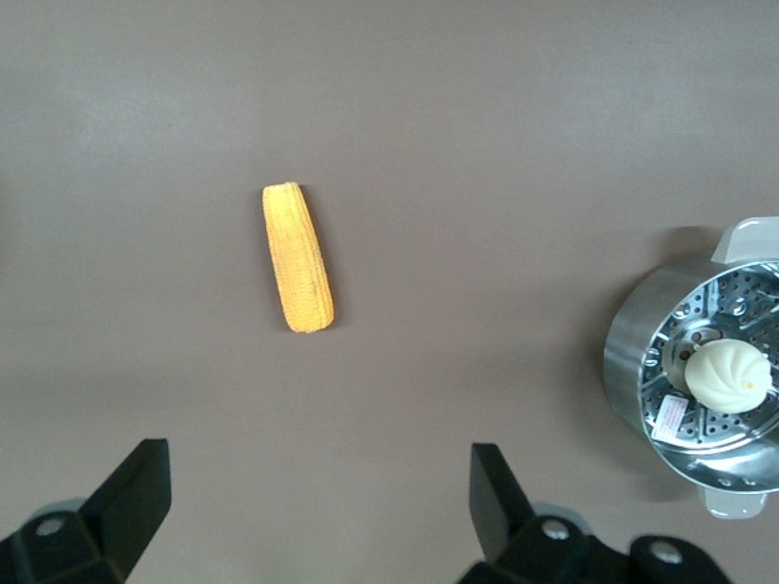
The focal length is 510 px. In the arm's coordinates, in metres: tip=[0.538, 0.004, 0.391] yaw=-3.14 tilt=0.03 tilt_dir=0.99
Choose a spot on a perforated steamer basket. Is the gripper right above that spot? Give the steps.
Perforated steamer basket: at (633, 358)
Where the gripper would land: (350, 273)
Offset right in the image: about 0.284 m
Offset up in the image: about -0.079 m
Image right, in the arm's axes = (cos(yaw), sin(yaw)) = (cos(-3.14), sin(-3.14)) = (-1.000, -0.002)
Image up, in the arm's axes = (-sin(yaw), cos(yaw)) = (0.002, -1.000)
Move = offset right * image right + offset up * image up = 0.284 * (-1.000, -0.002) + (-0.079) * (0.002, -1.000) = (-0.284, 0.078) m
New position = tip + move = (0.538, 0.004) + (-0.284, 0.078) = (0.254, 0.082) m
Distance to move = sqrt((-0.284)^2 + 0.078^2) = 0.295 m
Lined up (within 0.02 m)? 0.295 >= 0.02, so no
